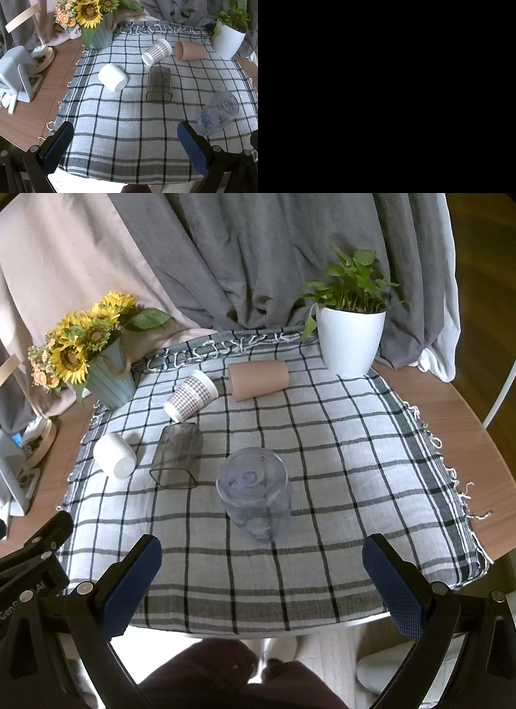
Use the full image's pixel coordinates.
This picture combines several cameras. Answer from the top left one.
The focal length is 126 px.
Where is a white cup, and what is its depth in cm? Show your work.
Pixel: (113, 79)
Edge pixels: (102, 67), (123, 88)
Size in pixels = sqrt((123 - 102)**2 + (88 - 67)**2) = 30 px
True size ~ 8.4 cm
Depth = focal length * true size / size in pixels = 126 * 8.4 / 30 = 35.3 cm
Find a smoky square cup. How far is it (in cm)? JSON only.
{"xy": [159, 85], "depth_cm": 36.7}
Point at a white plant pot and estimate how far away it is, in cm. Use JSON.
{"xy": [228, 43], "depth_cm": 35.5}
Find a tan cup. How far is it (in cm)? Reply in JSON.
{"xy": [191, 50], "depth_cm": 37.9}
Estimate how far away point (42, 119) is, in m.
0.341
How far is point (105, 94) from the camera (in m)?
0.372
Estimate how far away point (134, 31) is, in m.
0.569
